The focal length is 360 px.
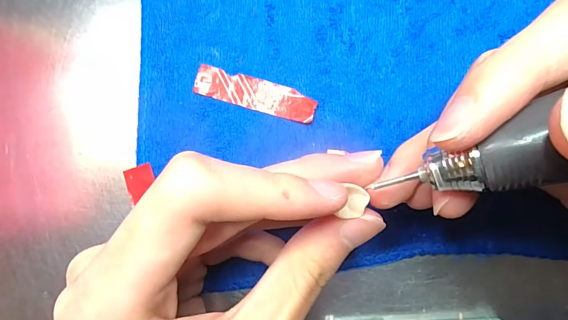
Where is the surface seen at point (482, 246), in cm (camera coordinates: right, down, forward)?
(8.3, 3.6, 15.3)

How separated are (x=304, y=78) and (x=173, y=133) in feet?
0.22

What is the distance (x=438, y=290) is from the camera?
15.6 centimetres

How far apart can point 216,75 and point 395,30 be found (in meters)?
0.09

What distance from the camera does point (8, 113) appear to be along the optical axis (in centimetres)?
26.2

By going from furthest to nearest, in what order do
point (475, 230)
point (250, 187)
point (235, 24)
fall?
point (235, 24), point (475, 230), point (250, 187)

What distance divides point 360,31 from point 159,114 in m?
0.10

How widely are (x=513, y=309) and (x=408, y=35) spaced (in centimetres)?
12.5

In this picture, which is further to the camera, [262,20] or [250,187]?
[262,20]

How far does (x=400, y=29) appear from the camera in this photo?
164 mm

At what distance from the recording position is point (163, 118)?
17.6 centimetres

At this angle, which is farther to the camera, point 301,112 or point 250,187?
point 301,112

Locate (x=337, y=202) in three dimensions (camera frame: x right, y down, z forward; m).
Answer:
(0.016, 0.012, 0.105)

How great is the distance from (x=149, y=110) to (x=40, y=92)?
0.18 metres

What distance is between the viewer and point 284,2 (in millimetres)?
172

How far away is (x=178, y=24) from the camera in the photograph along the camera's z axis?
0.584ft

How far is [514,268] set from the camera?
0.501 ft

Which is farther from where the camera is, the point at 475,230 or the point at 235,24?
the point at 235,24

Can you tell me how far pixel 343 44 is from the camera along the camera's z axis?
0.17m

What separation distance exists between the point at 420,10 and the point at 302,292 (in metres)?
0.13

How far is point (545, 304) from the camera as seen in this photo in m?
0.15

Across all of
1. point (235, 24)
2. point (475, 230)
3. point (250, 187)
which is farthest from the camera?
point (235, 24)

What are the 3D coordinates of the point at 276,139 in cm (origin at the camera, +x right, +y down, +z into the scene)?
(-0.3, -0.9, 16.7)
